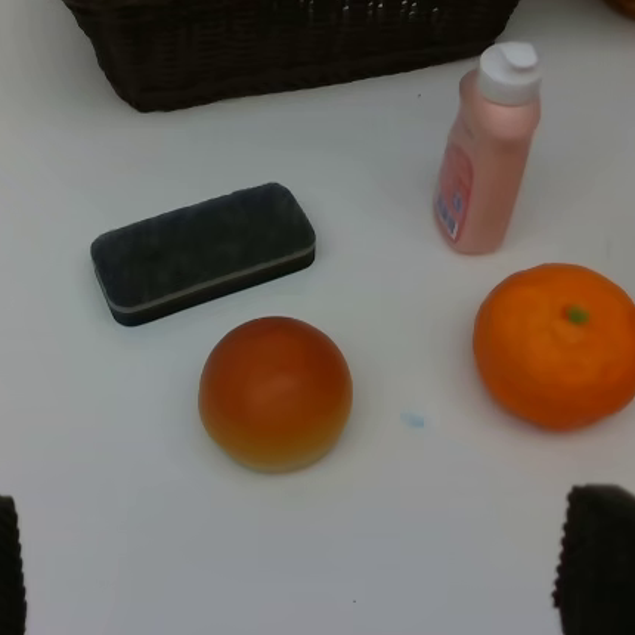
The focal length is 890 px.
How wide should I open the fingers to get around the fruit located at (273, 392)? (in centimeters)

6.0 cm

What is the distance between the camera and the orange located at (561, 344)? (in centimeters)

35.1 cm

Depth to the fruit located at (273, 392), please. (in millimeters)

338 mm

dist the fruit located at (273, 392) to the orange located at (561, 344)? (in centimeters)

11.4 cm

